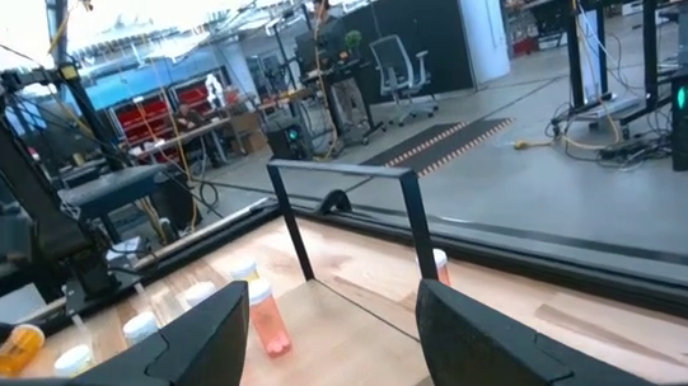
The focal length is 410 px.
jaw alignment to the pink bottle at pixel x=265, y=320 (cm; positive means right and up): -3.7, -14.2
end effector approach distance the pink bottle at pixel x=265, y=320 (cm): 20.4
